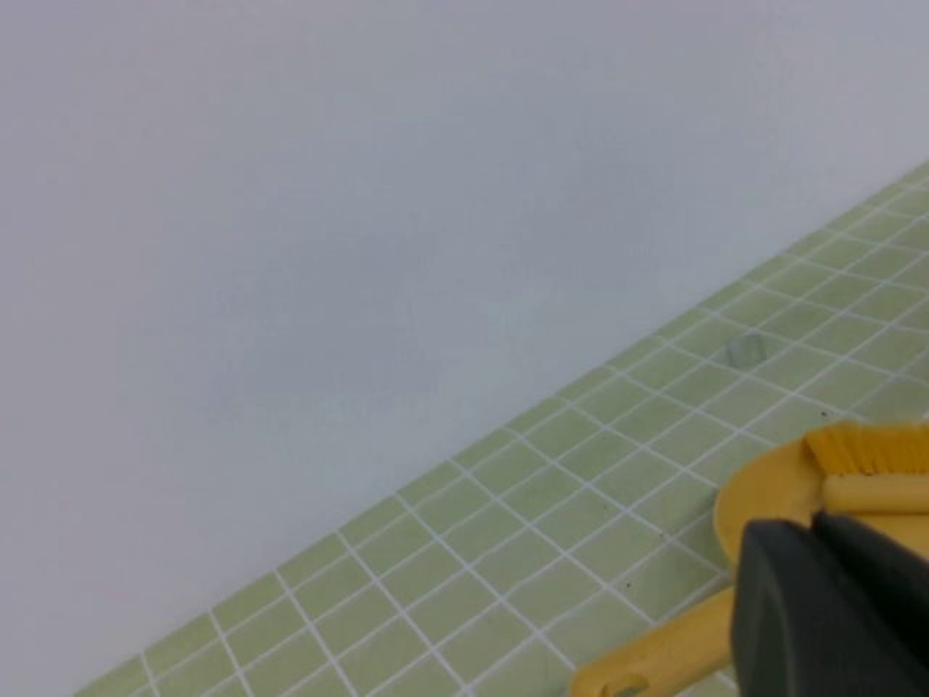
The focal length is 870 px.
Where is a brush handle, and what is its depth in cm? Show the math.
Position in the image: (889, 494)
Opposite edges: (875, 475), (875, 513)
Span in pixels = 513 - 475 = 38 px
Physical span ~ 2.1 cm
Distance from the camera = focal length * physical span / span in pixels = 870 * 2.1 / 38 = 48.1 cm
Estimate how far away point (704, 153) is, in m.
0.665
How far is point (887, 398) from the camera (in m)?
0.556
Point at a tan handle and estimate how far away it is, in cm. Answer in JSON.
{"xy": [688, 646], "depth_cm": 37.0}
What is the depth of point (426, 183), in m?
0.550
